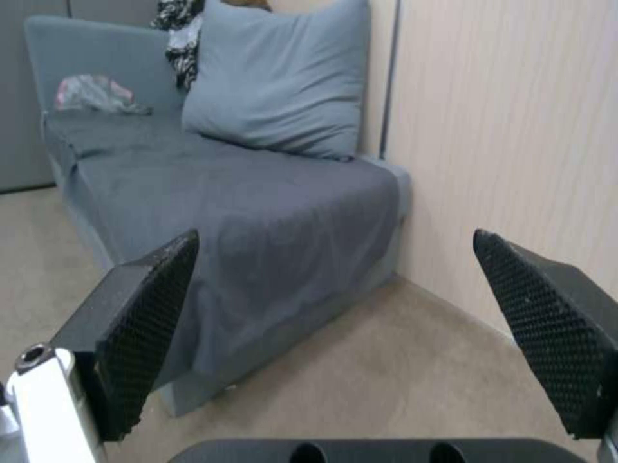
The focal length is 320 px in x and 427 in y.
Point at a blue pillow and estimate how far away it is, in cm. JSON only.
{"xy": [280, 84], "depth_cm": 99.6}
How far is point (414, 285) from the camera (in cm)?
104.0
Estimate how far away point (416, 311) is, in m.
0.926
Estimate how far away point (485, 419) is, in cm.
64.2
